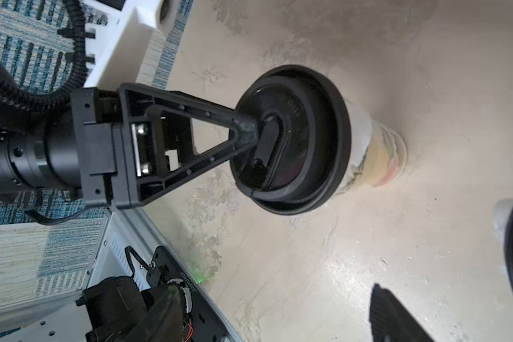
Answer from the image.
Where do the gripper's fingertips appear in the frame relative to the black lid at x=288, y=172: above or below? below
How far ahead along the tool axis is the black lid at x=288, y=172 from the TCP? 3.7 inches
